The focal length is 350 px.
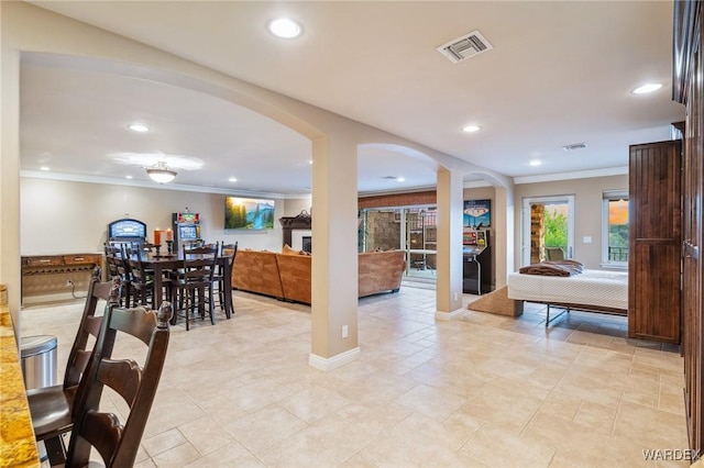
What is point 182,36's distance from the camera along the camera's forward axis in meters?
2.06

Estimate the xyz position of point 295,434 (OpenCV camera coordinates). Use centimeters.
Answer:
(-37, 129, 223)

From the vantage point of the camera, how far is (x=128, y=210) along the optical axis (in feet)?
25.6

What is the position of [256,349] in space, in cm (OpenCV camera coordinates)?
(-105, 128, 382)

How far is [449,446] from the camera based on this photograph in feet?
6.91

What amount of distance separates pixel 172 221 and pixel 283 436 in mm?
7558

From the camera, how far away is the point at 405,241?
961cm

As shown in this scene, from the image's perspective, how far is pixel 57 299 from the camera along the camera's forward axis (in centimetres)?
656

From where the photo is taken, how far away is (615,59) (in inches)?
91.7

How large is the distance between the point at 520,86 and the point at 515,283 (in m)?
3.07

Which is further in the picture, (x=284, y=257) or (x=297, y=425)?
(x=284, y=257)

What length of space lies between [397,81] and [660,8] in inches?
60.1

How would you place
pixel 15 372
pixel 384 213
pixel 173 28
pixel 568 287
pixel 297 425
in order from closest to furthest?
pixel 15 372 → pixel 173 28 → pixel 297 425 → pixel 568 287 → pixel 384 213

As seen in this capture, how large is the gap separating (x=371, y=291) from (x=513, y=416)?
14.1ft

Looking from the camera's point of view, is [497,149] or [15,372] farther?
[497,149]

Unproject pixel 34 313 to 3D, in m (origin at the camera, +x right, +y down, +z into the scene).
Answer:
(-4.99, 1.25, 5.45)

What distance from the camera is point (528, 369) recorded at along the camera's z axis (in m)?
3.28

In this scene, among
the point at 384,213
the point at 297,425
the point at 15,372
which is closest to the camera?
the point at 15,372

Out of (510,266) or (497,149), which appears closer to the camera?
(497,149)

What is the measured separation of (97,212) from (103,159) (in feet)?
7.56

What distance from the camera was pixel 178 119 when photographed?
368 centimetres

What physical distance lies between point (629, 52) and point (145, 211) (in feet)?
29.0

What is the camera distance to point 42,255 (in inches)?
243
